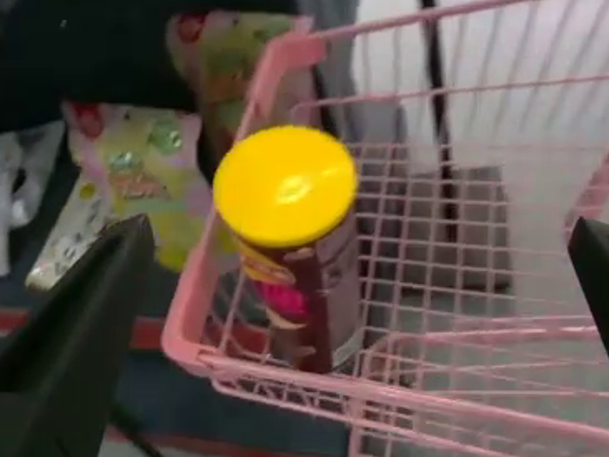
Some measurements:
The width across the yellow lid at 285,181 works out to 71 millimeters.
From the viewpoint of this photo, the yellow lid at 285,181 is 275 millimeters away.
